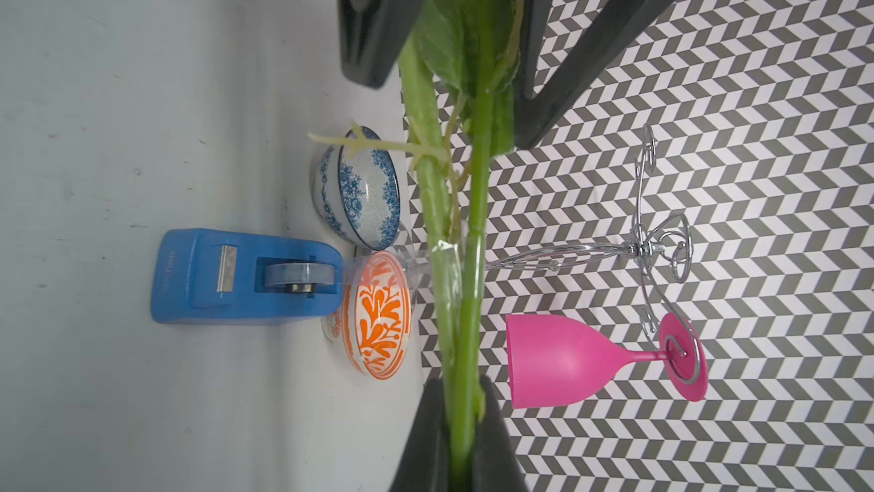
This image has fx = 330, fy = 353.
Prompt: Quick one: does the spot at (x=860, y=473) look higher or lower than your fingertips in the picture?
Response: lower

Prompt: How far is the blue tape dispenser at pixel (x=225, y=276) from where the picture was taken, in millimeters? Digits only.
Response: 209

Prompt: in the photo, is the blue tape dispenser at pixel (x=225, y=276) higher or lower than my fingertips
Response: higher

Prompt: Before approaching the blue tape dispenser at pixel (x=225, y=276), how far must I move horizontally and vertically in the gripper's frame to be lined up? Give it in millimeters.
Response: left: 134, down: 43

